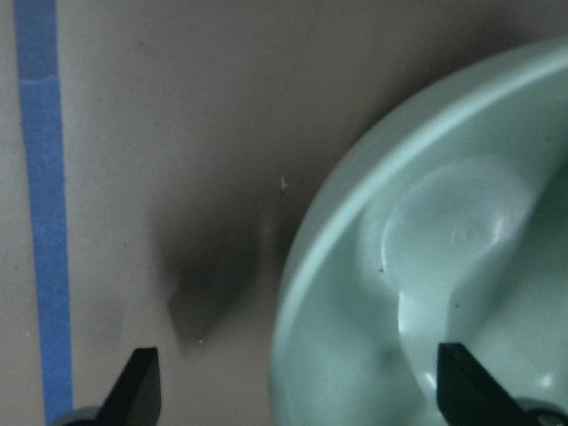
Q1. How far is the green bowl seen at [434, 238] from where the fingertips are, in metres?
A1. 0.062

